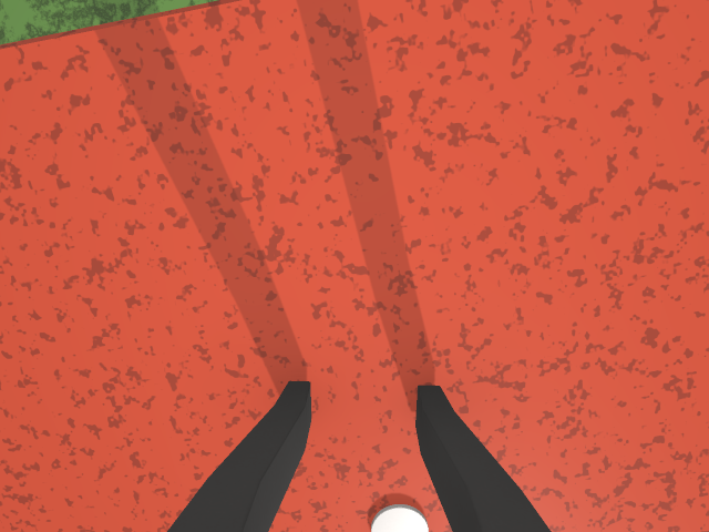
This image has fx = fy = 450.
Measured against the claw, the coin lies right.
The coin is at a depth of 17.3 cm.
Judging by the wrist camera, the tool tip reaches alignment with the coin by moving down.
